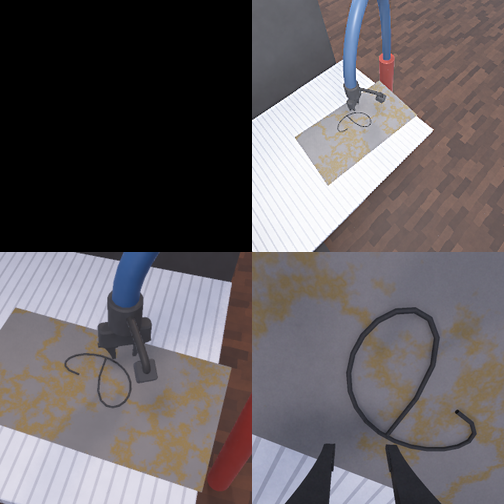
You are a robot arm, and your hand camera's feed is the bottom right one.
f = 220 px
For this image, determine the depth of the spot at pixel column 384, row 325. The distance from the camera to the spot at pixel column 384, row 325 comes out to 164 millimeters.
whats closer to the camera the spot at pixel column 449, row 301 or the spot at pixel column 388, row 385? Out of the spot at pixel column 449, row 301 and the spot at pixel column 388, row 385, closest to the camera is the spot at pixel column 449, row 301.
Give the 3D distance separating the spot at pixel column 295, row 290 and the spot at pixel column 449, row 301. The spot at pixel column 295, row 290 and the spot at pixel column 449, row 301 sit about 109 millimeters from each other.
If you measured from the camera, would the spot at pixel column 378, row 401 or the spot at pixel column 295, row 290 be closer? Between the spot at pixel column 378, row 401 and the spot at pixel column 295, row 290, the one that comes first in depth is the spot at pixel column 295, row 290.
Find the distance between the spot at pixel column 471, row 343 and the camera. The range from the camera to the spot at pixel column 471, row 343 is 180 millimeters.
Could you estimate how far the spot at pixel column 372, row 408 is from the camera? From where the picture was taken, the spot at pixel column 372, row 408 is about 203 millimeters away.
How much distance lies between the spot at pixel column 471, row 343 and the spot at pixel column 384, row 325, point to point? The real-world distance between the spot at pixel column 471, row 343 and the spot at pixel column 384, row 325 is approximately 72 millimeters.
